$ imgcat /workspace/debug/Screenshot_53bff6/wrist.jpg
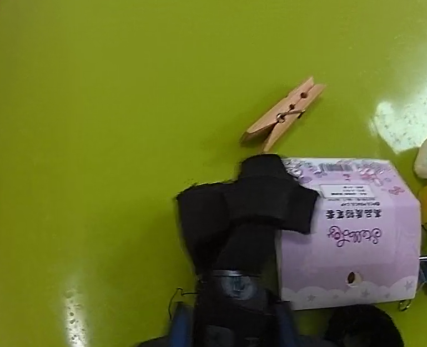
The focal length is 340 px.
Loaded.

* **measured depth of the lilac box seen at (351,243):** 12.9 centimeters
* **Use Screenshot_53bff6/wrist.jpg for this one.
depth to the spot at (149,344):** 8.9 centimeters
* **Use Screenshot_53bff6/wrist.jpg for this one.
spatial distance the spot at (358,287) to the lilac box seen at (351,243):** 2.0 centimeters
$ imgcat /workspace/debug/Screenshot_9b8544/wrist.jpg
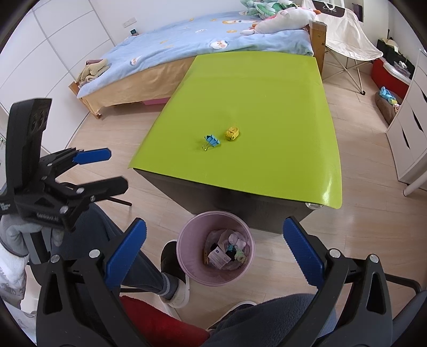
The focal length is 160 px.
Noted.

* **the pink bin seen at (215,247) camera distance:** 56.3 centimeters
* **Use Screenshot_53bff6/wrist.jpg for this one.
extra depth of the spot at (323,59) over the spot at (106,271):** 6.8 centimeters
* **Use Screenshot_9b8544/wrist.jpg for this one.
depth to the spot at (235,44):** 53.5 centimeters
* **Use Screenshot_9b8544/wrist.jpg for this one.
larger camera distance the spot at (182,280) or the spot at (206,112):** the spot at (182,280)
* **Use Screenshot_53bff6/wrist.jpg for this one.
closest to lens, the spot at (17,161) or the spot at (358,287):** the spot at (358,287)
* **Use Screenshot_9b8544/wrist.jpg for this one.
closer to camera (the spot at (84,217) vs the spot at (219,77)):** the spot at (84,217)
